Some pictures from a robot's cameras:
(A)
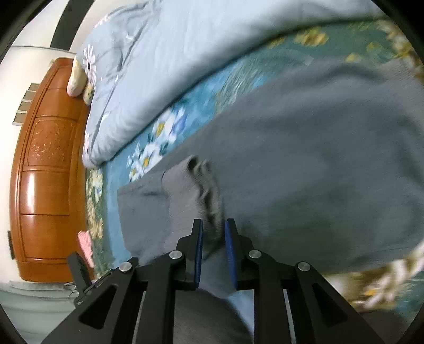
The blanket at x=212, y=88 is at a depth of 21 cm.
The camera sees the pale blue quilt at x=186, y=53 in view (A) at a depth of 19 cm.
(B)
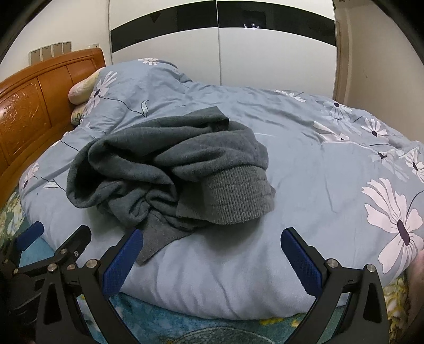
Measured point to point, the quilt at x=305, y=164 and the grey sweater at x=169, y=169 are 21 cm apart.
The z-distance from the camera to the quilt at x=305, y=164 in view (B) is 24 cm.
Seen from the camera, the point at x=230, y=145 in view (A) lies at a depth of 18 cm.
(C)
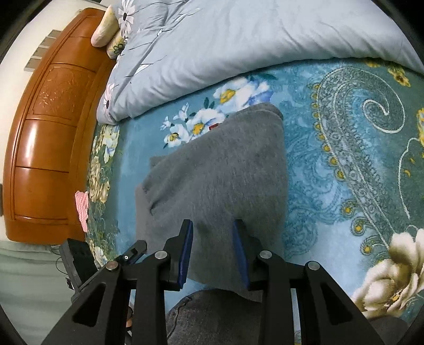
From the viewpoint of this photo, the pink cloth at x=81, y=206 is 66 cm away.
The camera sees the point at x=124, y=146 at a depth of 44 cm.
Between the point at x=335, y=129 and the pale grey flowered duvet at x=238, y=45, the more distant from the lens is the pale grey flowered duvet at x=238, y=45.
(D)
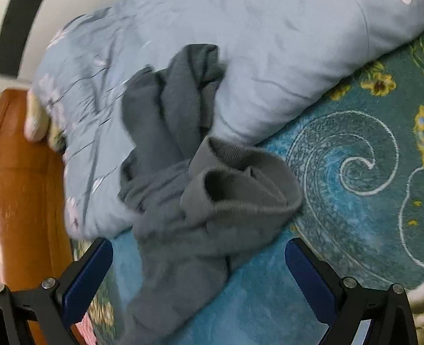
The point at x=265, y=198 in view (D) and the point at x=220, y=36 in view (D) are 23 cm apart.
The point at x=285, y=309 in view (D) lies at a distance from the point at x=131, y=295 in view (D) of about 38 cm.
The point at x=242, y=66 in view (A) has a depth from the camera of 18 cm.
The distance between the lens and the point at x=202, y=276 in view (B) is 14 cm.
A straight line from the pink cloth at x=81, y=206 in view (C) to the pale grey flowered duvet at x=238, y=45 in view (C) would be 93 cm long.
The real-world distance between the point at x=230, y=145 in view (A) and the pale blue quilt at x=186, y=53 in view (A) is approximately 17 cm.
